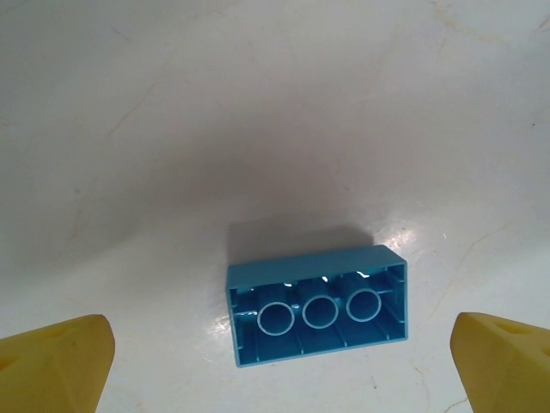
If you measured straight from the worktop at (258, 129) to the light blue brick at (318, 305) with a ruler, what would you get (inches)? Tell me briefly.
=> approx 2.7 inches
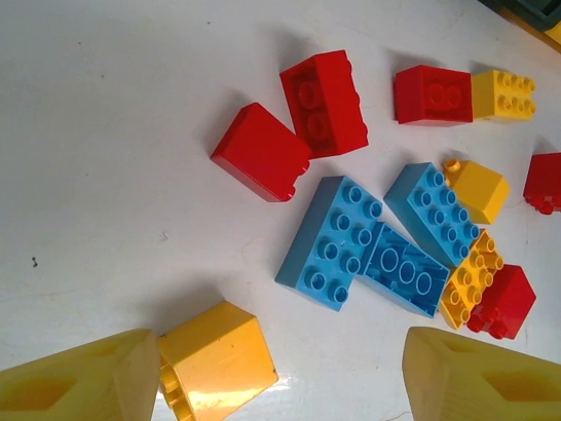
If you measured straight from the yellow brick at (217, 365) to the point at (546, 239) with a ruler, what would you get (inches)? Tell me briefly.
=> approx 12.5 inches
